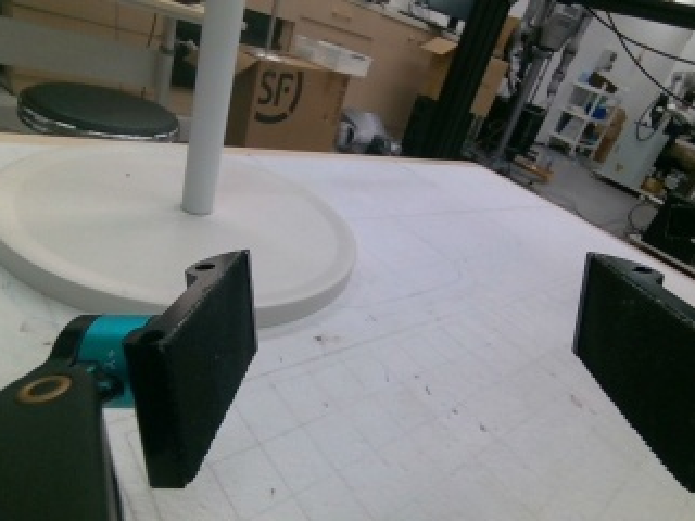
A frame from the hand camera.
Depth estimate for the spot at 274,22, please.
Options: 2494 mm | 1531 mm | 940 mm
2494 mm

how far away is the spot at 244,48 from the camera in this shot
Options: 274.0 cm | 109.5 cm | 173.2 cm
173.2 cm

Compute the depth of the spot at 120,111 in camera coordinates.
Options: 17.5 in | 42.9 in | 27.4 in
42.9 in

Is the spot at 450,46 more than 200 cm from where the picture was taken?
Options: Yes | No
Yes

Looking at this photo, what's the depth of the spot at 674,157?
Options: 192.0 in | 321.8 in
192.0 in

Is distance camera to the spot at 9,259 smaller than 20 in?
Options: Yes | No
Yes

